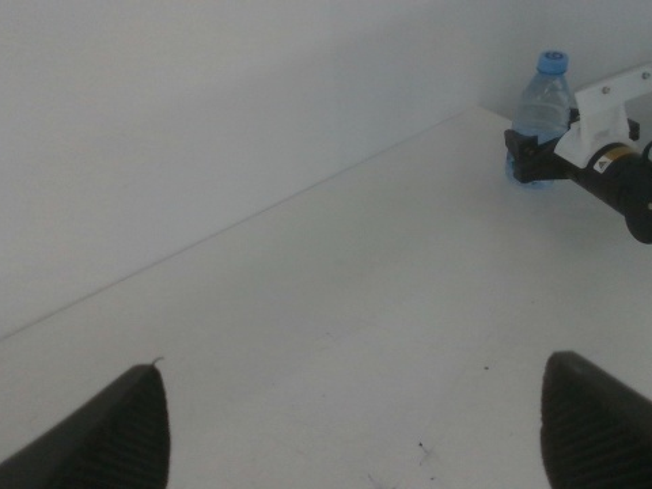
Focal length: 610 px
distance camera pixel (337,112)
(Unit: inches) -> 30.5 in
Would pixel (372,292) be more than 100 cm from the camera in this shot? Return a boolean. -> false
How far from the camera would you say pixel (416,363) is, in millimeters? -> 582 mm
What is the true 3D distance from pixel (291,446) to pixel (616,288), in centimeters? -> 36.6 cm
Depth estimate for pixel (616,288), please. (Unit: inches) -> 24.8 in
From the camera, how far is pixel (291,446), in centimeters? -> 52.9 cm
